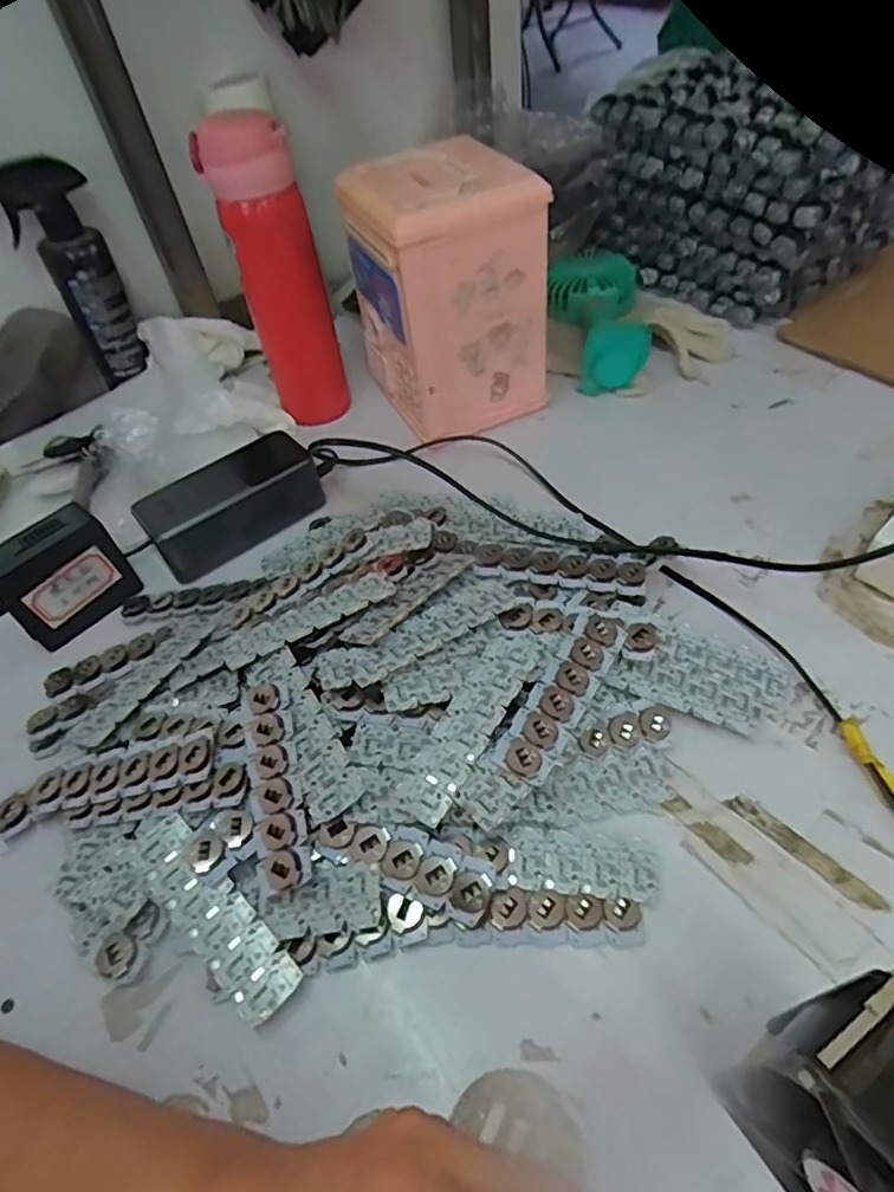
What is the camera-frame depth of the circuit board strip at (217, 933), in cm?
32.0
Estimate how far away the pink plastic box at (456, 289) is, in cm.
53.8
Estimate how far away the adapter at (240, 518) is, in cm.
49.8
